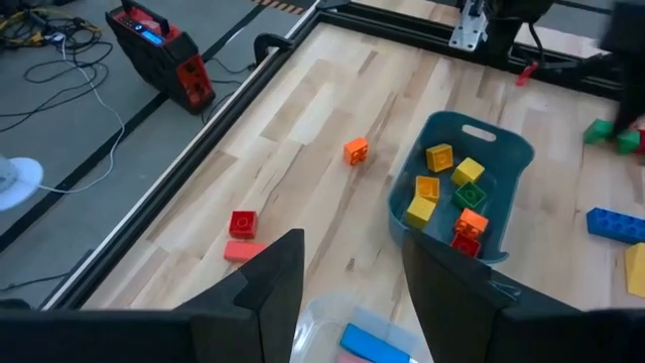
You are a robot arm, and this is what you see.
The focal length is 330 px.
If the orange block at column 355, row 151's image x-coordinate (increasing rightward) were mistakenly reported using the red cube at column 243, row 228's, would the value be too large or too small?
=> too small
Camera's view: is leftward or rightward the way to push the red cube at column 243, row 228 so it ends up touching the yellow block at column 469, row 170?
=> rightward
If the yellow block at column 469, row 170 should be pushed toward the orange block at column 355, row 151, do the fingers go on its left or right side in the camera image?
=> right
Between the teal tray at column 482, row 141 and the image centre, which has the smaller pixel x-coordinate, the object or the centre?
=> the centre
Which way does the teal tray at column 482, row 141 travel if it's shoved inward, toward the photo's middle, right or left?
=> left
